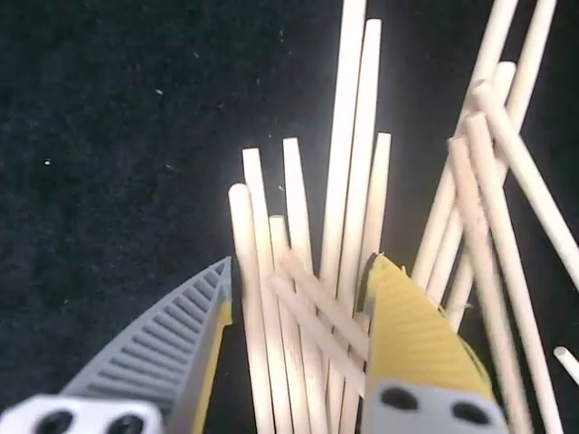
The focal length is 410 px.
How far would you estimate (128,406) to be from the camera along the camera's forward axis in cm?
7.2

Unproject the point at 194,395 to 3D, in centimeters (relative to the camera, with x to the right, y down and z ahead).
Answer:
(-2.0, 3.8, 8.8)

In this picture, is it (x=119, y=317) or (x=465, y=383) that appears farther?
(x=119, y=317)

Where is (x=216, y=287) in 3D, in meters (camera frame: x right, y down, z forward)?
(-0.020, 0.019, 0.114)

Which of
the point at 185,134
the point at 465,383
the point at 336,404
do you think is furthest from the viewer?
the point at 336,404

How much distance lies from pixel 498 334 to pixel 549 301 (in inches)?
0.94

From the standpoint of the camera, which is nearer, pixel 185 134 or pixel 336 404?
pixel 185 134

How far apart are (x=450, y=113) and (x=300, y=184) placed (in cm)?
4.8

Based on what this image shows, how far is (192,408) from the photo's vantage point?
0.085 meters

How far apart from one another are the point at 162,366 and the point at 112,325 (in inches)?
2.03

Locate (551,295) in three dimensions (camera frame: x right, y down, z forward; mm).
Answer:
(91, 27, 141)

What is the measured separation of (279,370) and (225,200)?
0.060 metres

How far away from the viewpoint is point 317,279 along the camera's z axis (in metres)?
0.127

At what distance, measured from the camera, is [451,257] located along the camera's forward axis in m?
0.130

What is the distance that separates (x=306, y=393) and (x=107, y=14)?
0.129 m

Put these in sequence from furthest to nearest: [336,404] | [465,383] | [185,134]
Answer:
[336,404] → [185,134] → [465,383]

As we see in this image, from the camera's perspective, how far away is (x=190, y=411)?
0.084 meters

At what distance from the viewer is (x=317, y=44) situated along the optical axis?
0.112 metres

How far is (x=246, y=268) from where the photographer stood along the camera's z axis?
12.5cm

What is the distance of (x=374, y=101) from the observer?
4.48 inches

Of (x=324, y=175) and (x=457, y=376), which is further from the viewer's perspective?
(x=324, y=175)

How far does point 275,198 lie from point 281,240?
0.042 feet

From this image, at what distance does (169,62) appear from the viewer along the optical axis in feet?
0.360
